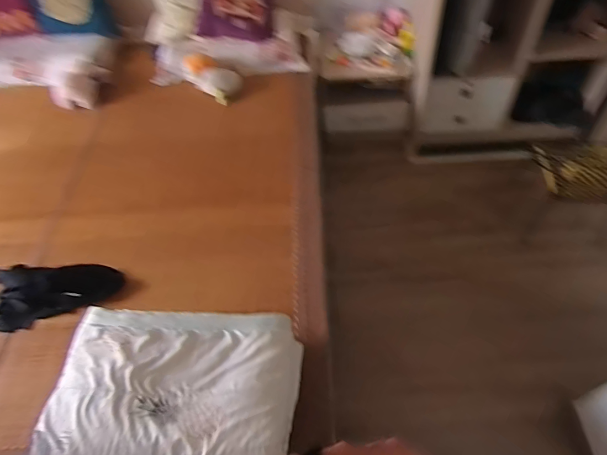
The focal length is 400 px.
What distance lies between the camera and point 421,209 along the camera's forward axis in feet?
5.162

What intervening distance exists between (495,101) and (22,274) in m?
2.011

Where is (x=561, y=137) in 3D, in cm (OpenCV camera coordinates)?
(126.0, -44.1, 187.1)

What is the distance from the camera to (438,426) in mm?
1342

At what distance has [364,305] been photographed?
1.485 metres

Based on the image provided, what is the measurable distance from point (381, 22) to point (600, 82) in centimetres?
107.9

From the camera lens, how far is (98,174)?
4.934 ft

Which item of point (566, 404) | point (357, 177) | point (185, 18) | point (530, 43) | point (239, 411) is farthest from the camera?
point (357, 177)

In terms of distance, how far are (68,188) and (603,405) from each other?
6.182ft

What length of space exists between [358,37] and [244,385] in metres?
1.666

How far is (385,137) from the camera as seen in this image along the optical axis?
82.99 inches

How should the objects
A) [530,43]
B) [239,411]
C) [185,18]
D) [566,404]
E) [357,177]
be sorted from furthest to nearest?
[357,177]
[185,18]
[530,43]
[566,404]
[239,411]

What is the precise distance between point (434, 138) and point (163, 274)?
1473 mm

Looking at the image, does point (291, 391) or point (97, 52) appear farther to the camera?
point (97, 52)

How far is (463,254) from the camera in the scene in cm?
149.2

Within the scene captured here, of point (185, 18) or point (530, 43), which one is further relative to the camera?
point (185, 18)

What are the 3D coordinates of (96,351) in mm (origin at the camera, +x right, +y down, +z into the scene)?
(-468, 282, 951)

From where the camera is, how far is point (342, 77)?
1.904m

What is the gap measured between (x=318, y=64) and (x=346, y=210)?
0.829m

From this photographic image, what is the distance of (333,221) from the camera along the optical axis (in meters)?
1.501

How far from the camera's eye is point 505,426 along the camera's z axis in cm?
125.6

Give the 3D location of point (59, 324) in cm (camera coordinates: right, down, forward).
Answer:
(-69.7, 28.1, 121.3)

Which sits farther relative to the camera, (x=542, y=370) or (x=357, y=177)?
(x=357, y=177)
